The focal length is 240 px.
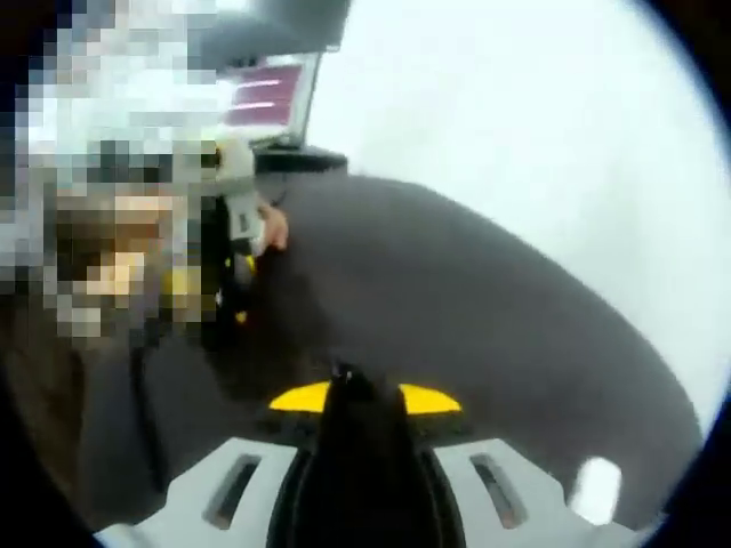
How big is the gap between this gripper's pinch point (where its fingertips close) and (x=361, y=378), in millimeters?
17

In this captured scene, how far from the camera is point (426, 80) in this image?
2.106 feet

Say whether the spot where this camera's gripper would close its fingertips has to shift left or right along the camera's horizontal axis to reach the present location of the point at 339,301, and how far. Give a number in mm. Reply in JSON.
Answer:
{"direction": "left", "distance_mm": 33}

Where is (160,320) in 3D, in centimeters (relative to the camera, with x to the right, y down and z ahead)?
(-15.5, 3.4, 13.0)

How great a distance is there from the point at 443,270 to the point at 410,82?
88.1cm

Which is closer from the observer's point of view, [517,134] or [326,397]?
[326,397]

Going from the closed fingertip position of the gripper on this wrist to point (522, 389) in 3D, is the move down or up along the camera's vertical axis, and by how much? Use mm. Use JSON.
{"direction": "down", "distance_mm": 26}

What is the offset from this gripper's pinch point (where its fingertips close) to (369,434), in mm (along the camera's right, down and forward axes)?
(-10, 25, -24)

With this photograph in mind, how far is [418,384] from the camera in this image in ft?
0.436

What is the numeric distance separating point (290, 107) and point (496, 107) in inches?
22.45

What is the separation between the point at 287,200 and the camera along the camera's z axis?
401 millimetres

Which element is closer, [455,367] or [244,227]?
[455,367]

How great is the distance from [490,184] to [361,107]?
931mm

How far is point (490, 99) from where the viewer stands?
46.0 cm

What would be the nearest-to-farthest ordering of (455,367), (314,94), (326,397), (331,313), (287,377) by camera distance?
(326,397) → (287,377) → (455,367) → (331,313) → (314,94)

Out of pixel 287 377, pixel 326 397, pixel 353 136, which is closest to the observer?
pixel 326 397

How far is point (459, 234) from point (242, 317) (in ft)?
1.202

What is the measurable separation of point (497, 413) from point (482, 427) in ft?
0.053

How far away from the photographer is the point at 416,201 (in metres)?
0.555

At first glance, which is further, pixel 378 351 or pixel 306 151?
pixel 306 151

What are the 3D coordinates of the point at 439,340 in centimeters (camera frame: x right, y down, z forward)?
(5.3, 4.8, 16.8)

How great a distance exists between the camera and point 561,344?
179 mm

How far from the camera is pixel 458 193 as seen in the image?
2.165 ft

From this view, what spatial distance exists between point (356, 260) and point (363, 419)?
0.558 ft

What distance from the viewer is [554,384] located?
0.136m

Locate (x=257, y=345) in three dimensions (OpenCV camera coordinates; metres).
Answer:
(-0.069, 0.044, 0.137)

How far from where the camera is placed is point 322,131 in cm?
167.0
